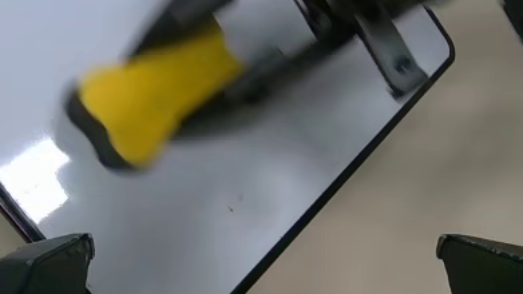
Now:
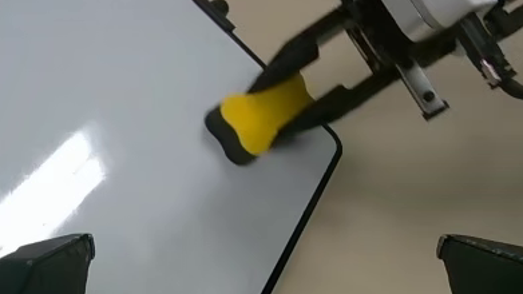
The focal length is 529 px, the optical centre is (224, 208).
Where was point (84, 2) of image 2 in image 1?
out of view
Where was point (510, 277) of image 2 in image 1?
on the gripper
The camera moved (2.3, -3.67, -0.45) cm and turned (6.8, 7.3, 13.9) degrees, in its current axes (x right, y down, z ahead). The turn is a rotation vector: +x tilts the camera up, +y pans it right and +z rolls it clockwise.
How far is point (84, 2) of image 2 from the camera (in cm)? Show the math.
In image 1: out of view, so can't triangulate
Estimated depth ≈ 31.3 cm
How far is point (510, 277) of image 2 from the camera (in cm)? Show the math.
In image 1: it moves with the camera, so can't triangulate
Estimated depth ≈ 8.0 cm
